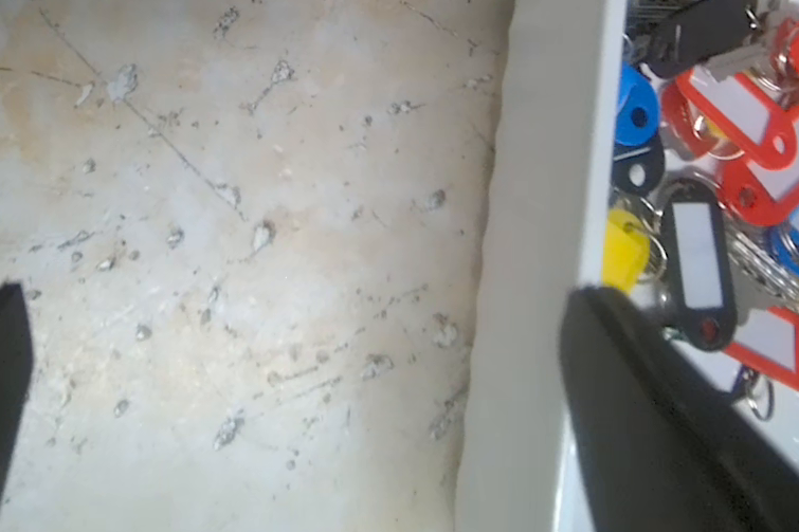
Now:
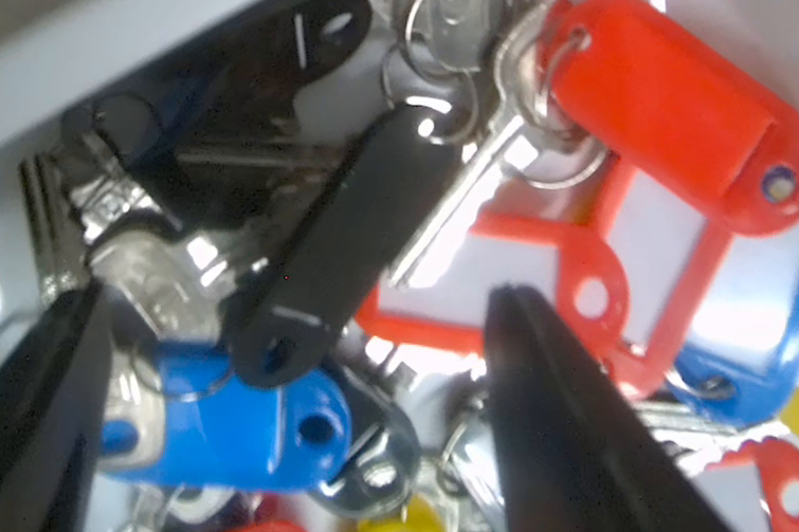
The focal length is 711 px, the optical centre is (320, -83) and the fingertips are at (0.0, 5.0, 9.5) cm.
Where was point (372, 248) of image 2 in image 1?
[713, 32]
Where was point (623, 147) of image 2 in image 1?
out of view
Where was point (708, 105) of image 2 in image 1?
out of view
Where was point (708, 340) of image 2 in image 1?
out of view
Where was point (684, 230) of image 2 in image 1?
out of view
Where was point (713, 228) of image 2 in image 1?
out of view
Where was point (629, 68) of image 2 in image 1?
out of view
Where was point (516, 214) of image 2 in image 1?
[758, 88]
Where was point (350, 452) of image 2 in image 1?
[642, 136]
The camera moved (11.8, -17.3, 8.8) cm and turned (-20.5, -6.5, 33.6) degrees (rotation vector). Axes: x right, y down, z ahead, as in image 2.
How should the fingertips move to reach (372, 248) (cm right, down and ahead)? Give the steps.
In image 1: (713, 32)
Lens distortion: small
Without the rotation = (713, 32) rotated by (20.5, 6.5, -33.6) degrees = (773, -513)
Disparity in y = -513 - 248 = -761 px
Pixels from centre = -513 - (-83) = -430 px
Depth = (focal length * move down - pixels from centre * move ahead) / disparity = (711 * (-17.3) - (-430) * 8.8) / (-761) = (-12300.3 - (-3784)) / (-761) = -8516.3 / (-761) = 11.2 cm
Right of the camera ~ 0.8 cm
Down from the camera ~ 4.9 cm
Offset = (right, down, depth) - fingertips = (0.8, 4.9, 11.2) - (0.0, 5.0, 9.5) = (0.8, -0.1, 1.7) cm
Between the fingers? no
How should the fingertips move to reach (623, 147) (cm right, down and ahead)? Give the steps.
In image 1: out of view, so can't triangulate
Depth by eye ~ 11.9 cm
Right of the camera ~ 5.1 cm
Down from the camera ~ 3.6 cm
Offset = (right, down, depth) - fingertips = (5.1, 3.6, 11.9) - (0.0, 5.0, 9.5) = (5.1, -1.4, 2.4) cm
Between the fingers? no
